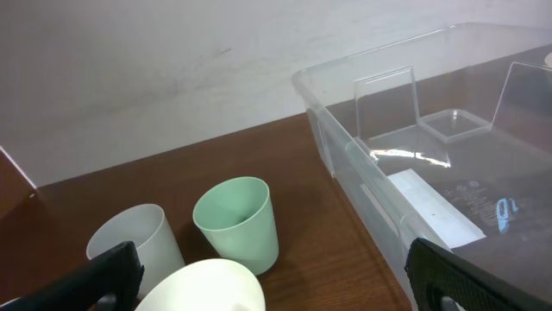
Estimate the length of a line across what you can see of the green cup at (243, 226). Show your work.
Real size: about 6.6 cm
Edges: (203, 233), (273, 221)
Size in the image = sqrt((273 - 203)^2 + (233 - 221)^2) = 71 px
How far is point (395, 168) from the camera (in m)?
0.376
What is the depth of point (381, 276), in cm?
26.1
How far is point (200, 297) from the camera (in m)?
0.267
